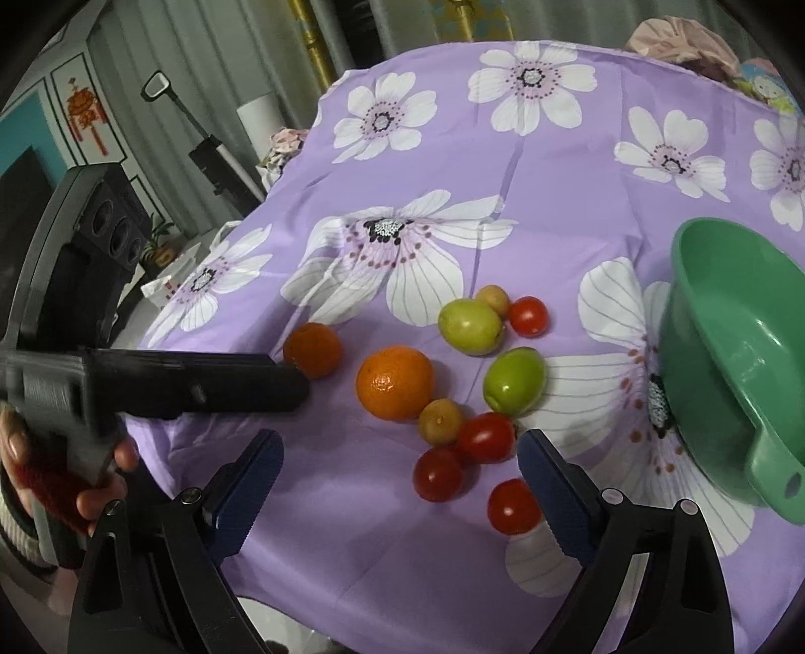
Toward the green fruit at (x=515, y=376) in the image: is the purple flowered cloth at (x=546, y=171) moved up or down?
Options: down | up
down
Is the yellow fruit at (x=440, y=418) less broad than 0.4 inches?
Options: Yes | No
No
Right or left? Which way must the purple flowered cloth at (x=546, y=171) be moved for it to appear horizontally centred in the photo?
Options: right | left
left
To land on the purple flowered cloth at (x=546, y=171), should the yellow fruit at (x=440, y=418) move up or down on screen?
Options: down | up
up
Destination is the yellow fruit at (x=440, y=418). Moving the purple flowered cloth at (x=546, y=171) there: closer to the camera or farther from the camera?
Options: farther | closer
closer
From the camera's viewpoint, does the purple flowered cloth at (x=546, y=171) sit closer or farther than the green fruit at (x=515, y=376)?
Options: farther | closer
farther
